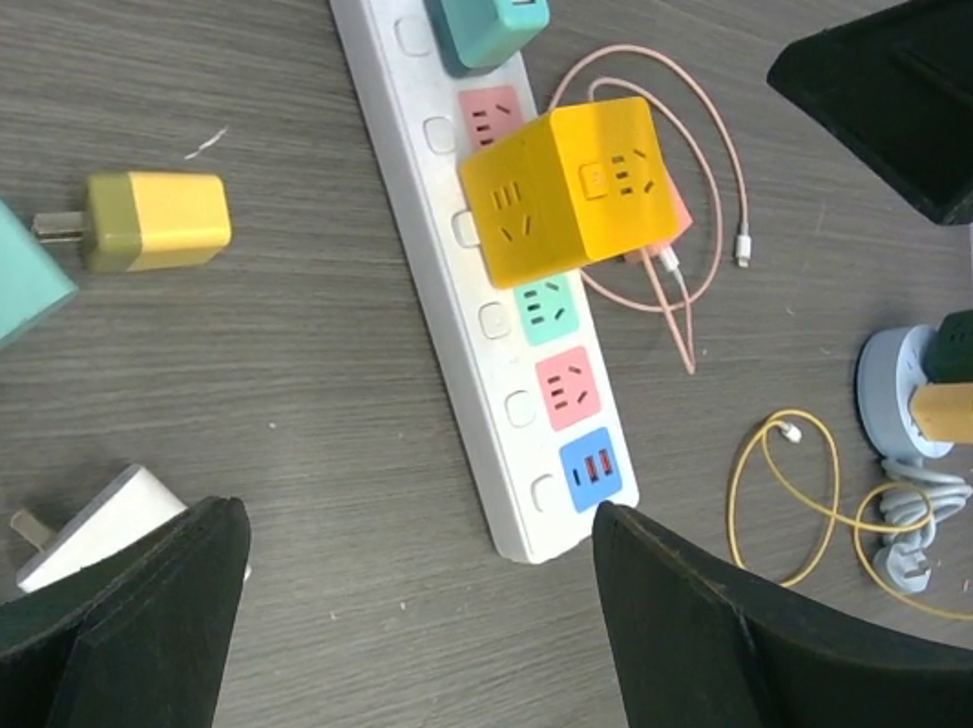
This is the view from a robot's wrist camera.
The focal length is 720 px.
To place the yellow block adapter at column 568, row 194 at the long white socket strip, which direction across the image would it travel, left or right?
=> Left
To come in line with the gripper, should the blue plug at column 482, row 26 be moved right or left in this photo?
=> Left
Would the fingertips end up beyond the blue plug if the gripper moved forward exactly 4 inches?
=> No
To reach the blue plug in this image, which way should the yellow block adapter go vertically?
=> Up
